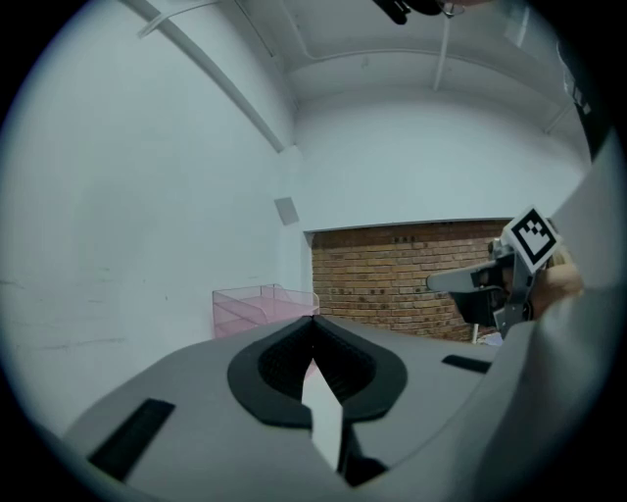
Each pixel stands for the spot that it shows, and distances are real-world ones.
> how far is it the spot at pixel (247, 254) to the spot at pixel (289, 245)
The distance is about 39.8cm.
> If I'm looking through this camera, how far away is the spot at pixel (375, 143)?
Maybe 104.3cm.
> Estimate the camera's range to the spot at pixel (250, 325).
It's about 32.4cm away.
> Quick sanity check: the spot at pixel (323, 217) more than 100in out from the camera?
No.
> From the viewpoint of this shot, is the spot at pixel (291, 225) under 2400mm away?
Yes.
